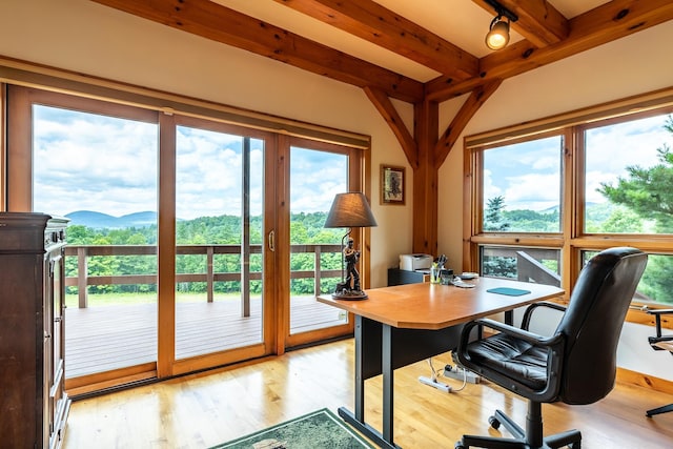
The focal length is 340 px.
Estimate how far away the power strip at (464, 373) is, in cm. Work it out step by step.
Edge pixels: (443, 369), (480, 379)
Actual span ≈ 29.2 cm
Span in the image = √((480 − 443)² + (379 − 369)²) = 38 px
Depth = focal length × actual span ÷ span in the image = 340 × 29.2 ÷ 38 = 261.3 cm
